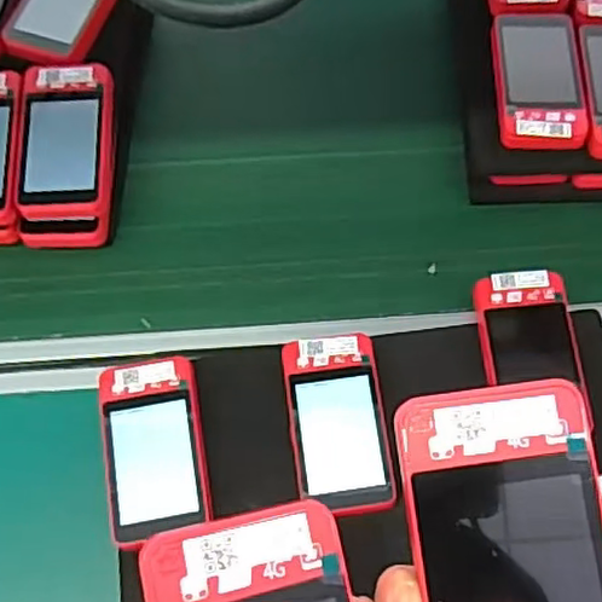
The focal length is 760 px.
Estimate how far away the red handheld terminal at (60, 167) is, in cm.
55.7
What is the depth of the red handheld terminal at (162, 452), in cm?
50.0
